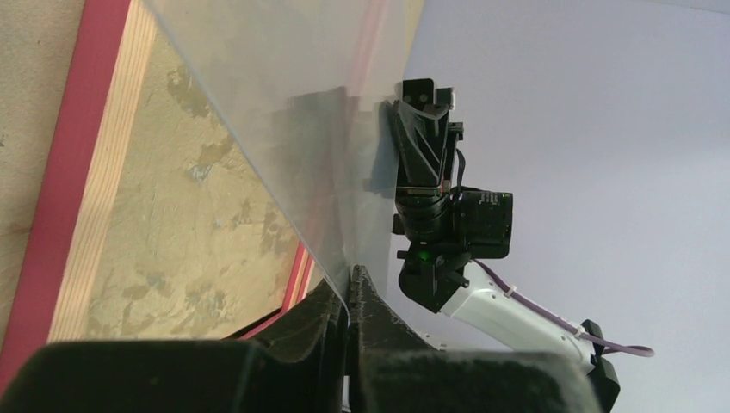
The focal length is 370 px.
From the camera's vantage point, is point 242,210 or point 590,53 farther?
point 590,53

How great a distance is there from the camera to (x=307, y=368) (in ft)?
0.145

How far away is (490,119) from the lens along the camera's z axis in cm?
81.3

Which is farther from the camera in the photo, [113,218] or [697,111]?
[697,111]

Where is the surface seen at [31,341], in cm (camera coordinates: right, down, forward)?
(-13.3, 5.1, 14.3)

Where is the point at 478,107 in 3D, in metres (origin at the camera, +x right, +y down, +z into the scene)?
(0.238, -0.228, 0.818)

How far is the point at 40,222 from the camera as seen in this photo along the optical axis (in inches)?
5.60

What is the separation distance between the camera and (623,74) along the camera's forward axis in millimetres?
769

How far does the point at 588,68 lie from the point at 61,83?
2.967 ft

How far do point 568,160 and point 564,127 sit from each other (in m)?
0.071

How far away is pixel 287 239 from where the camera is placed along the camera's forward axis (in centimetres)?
40.8

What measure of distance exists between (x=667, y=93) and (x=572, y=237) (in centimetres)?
35.4

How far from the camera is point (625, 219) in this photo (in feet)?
2.490

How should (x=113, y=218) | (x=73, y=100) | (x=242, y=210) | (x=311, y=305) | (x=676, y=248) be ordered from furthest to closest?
(x=676, y=248)
(x=242, y=210)
(x=113, y=218)
(x=73, y=100)
(x=311, y=305)

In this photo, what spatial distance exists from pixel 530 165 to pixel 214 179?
712 millimetres

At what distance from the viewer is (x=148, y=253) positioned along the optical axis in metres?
0.208

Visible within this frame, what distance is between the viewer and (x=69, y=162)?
14.0 centimetres
